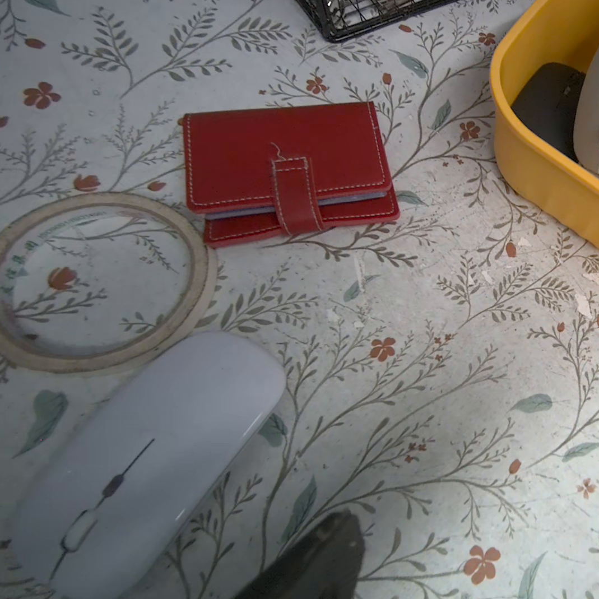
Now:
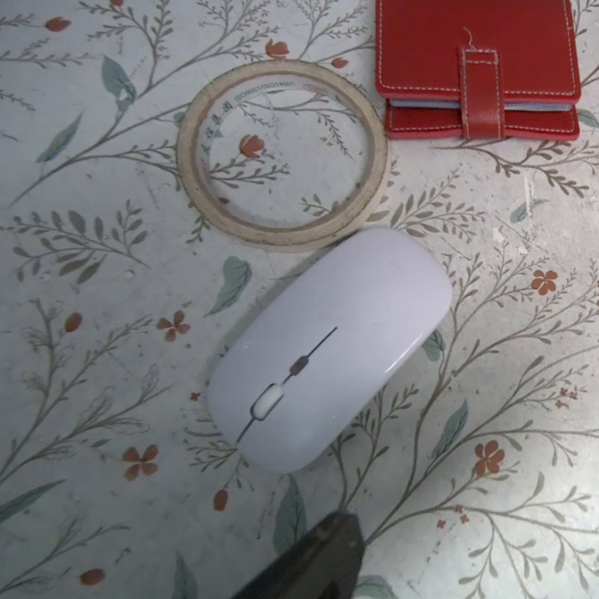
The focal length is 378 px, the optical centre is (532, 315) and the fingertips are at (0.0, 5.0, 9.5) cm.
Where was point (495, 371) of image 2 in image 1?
[341, 443]
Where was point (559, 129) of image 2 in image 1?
[379, 212]
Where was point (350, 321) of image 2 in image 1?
[169, 430]
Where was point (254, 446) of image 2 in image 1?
[71, 580]
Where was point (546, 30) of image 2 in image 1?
[352, 133]
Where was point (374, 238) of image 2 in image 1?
[196, 344]
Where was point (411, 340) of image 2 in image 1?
[241, 433]
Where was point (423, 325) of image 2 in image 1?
[253, 416]
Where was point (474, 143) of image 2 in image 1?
[301, 237]
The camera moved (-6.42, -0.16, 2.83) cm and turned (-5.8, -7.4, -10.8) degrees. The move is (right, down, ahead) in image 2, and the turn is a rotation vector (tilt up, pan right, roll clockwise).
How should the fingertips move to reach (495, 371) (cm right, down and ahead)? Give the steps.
In image 1: (341, 443)
Lens distortion: small
Without the rotation = (341, 443) rotated by (5.8, 7.4, 10.8) degrees = (387, 366)
Disparity in x = 387 - 495 = -108 px
Pixels from centre = 387 - 532 = -145 px
Depth = (focal length * move right - pixels from centre * move ahead) / disparity = (378 * (-6.42) - (-145) * 2.83) / (-108) = (-2426.76 - (-410.35)) / (-108) = -2016.41 / (-108) = 18.7 cm
Right of the camera: about -1.9 cm
Down from the camera: about 2.6 cm
Offset = (right, down, depth) - fingertips = (-1.9, 2.6, 18.7) - (0.0, 5.0, 9.5) = (-1.9, -2.4, 9.2) cm
Between the fingers? no
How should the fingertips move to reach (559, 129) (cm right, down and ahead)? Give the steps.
In image 1: (379, 212)
Lens distortion: small
Without the rotation = (379, 212) rotated by (5.8, 7.4, 10.8) degrees = (454, 152)
Disparity in x = 454 - 559 = -105 px
Pixels from centre = 454 - 532 = -78 px
Depth = (focal length * move right - pixels from centre * move ahead) / disparity = (378 * (-6.42) - (-78) * 2.83) / (-105) = (-2426.76 - (-220.74)) / (-105) = -2206.02 / (-105) = 21.0 cm
Right of the camera: about 1.5 cm
Down from the camera: about -9.7 cm
Offset = (right, down, depth) - fingertips = (1.5, -9.7, 21.0) - (0.0, 5.0, 9.5) = (1.5, -14.7, 11.5) cm
Between the fingers? no
